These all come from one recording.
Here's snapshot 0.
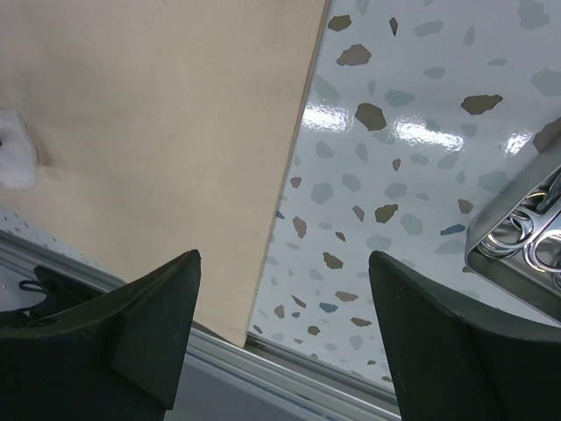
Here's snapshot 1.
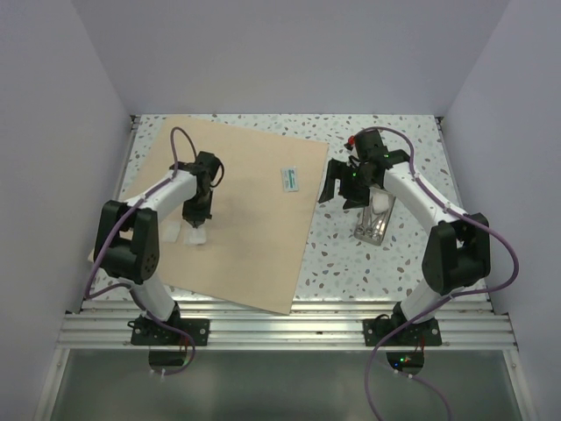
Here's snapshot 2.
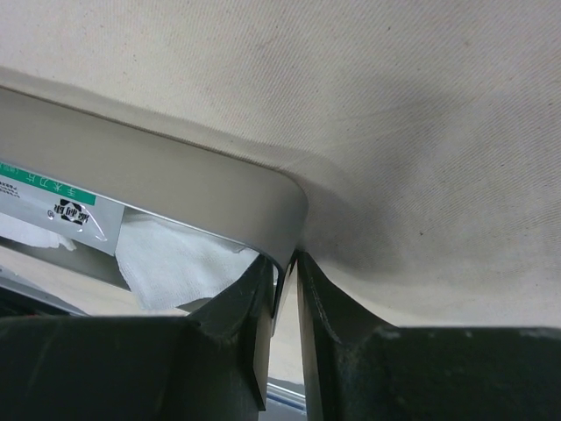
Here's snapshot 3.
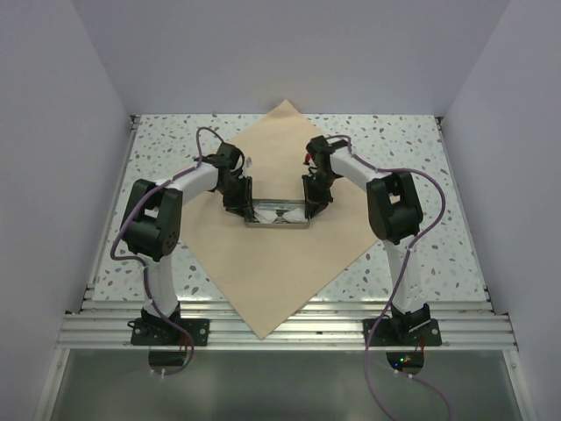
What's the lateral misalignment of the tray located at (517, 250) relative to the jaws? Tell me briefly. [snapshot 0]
Roughly 0.146 meters to the right for the tray located at (517, 250).
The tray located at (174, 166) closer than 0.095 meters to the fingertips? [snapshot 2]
Yes.
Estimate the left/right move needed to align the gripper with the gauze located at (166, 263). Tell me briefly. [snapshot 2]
Roughly 0.050 meters to the left for the gauze located at (166, 263).
